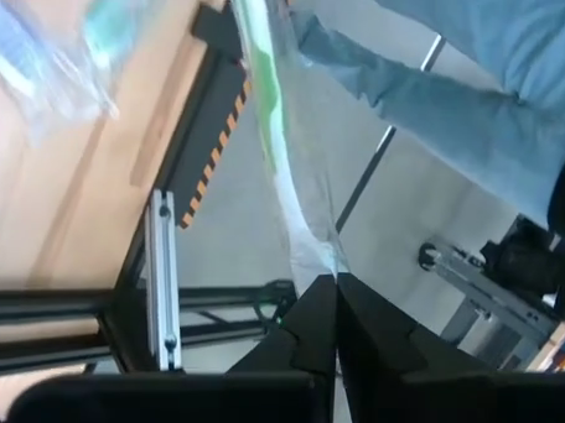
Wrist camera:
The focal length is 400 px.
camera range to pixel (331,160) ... 67.9 inches.
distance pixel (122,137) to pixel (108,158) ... 0.8 inches.
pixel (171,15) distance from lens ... 11.9 inches.
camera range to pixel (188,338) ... 18.3 inches.
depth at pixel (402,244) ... 99.2 inches.
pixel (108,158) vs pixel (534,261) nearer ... Pixel (108,158).
